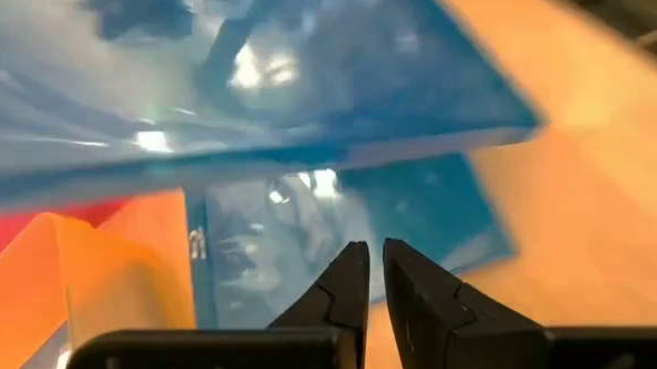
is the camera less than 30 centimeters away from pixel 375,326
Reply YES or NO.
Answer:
YES
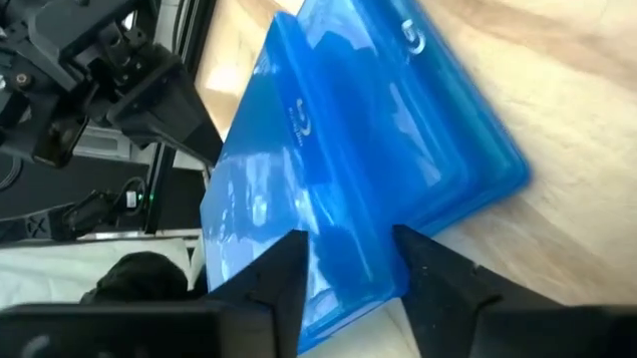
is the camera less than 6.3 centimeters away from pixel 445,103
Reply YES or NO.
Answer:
NO
